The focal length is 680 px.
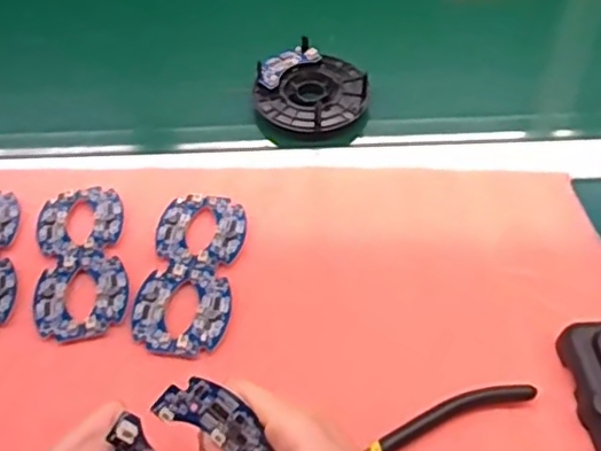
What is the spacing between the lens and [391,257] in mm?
505

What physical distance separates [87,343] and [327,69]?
324 mm

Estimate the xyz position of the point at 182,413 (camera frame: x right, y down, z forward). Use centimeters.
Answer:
(-5.9, 9.0, 34.8)

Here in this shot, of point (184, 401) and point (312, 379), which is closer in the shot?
point (184, 401)

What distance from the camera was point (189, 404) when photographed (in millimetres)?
348

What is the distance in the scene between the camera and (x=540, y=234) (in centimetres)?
52.0

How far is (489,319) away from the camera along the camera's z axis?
0.48 metres

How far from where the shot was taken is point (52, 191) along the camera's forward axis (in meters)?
0.53

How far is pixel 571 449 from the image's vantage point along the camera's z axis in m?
0.43

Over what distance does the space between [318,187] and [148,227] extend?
0.14 metres

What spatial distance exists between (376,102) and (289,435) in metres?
0.86

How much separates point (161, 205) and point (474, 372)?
245 mm

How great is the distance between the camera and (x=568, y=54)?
107.1cm

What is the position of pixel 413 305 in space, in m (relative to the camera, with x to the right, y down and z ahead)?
(0.074, 0.051, 0.484)

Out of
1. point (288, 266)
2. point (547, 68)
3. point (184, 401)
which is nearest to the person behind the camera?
point (184, 401)

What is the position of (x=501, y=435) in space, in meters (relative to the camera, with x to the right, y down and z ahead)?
(0.114, 0.118, 0.437)

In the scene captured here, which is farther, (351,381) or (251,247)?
(251,247)

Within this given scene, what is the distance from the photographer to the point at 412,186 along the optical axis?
0.54 metres

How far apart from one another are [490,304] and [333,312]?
10.5cm

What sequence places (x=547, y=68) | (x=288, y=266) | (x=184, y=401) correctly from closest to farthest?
(x=184, y=401) < (x=288, y=266) < (x=547, y=68)

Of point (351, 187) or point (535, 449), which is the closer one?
point (535, 449)

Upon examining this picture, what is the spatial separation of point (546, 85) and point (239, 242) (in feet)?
2.55

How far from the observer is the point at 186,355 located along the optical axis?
455 millimetres
